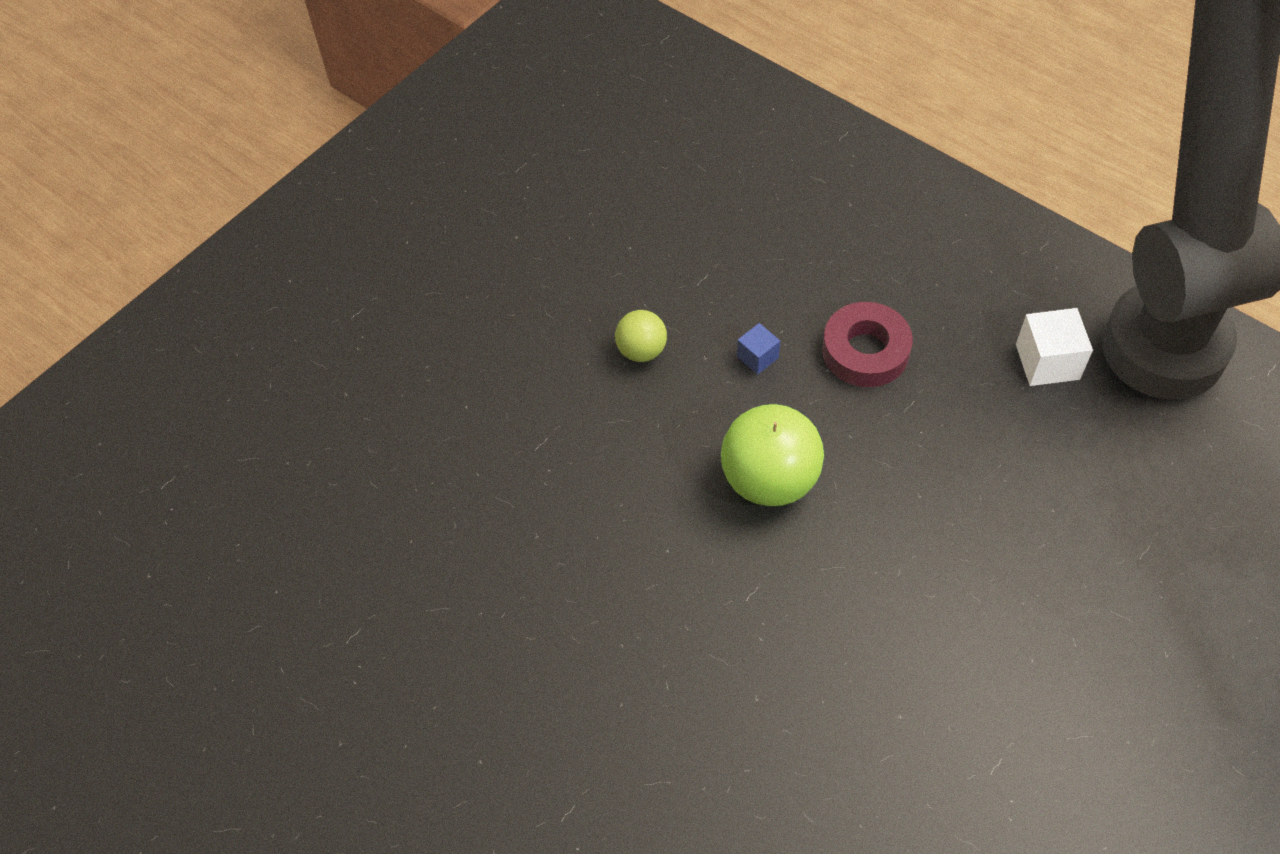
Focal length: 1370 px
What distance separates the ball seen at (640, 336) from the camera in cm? 103.9
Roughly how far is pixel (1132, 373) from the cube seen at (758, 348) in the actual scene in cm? 28.0
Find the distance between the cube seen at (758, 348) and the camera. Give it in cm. 104.5
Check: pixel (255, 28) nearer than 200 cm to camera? nope
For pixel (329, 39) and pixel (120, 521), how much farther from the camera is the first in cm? 133.1
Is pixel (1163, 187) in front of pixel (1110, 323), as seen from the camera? nope
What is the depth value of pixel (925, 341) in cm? 107.2
